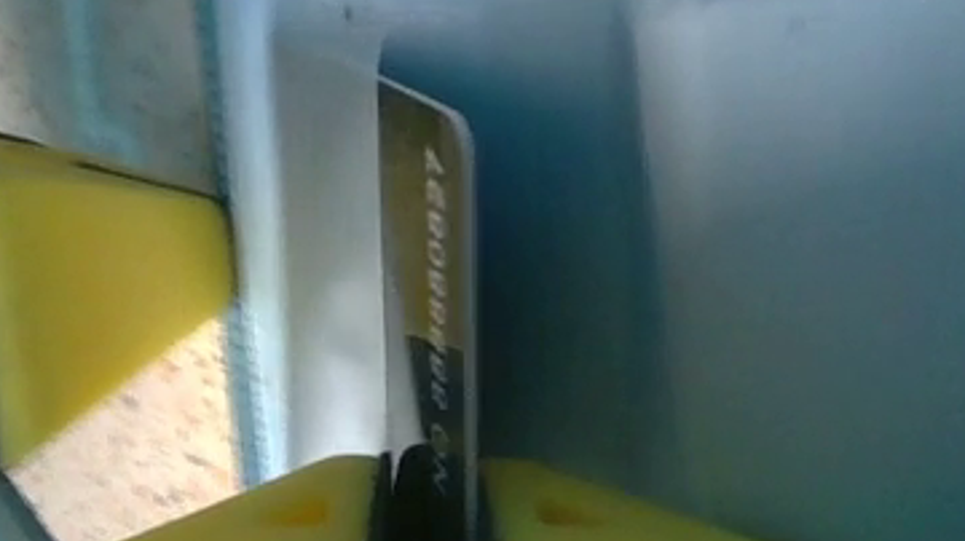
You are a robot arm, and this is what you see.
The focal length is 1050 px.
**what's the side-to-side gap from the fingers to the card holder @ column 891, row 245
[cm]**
Approximately 3.1 cm right.

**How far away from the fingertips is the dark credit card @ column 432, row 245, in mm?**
26 mm from the fingertips.

